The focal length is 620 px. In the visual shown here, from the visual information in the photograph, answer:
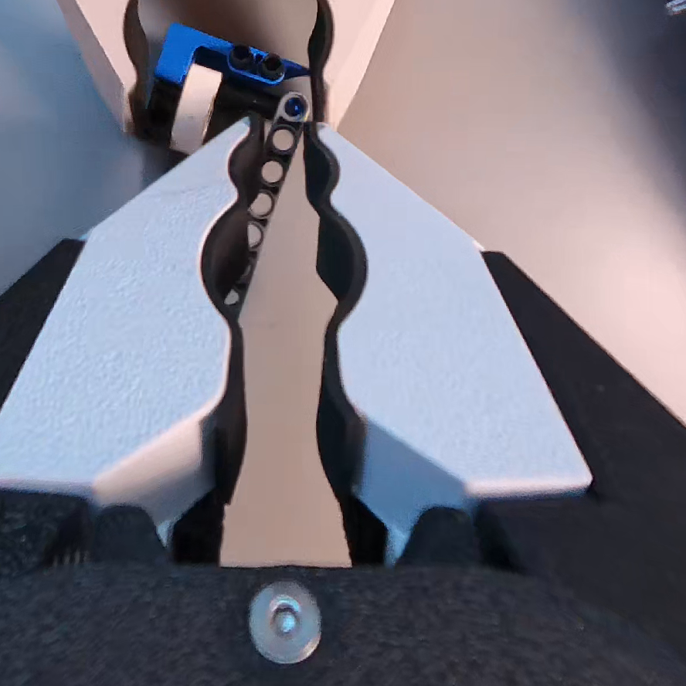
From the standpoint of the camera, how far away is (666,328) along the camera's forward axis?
0.669 feet

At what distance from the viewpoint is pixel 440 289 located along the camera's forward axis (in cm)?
9.0

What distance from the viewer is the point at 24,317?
0.264 ft

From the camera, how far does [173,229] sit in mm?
94

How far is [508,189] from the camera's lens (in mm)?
187

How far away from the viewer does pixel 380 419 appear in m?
0.07

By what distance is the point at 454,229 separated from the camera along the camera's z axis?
99 mm

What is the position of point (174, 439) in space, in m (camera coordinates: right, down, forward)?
(-0.019, 0.009, 0.071)

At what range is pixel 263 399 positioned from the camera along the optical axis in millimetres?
191

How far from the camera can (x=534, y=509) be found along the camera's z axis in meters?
0.07

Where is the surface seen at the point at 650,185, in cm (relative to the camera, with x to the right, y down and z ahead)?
(9.3, -5.1, 19.3)
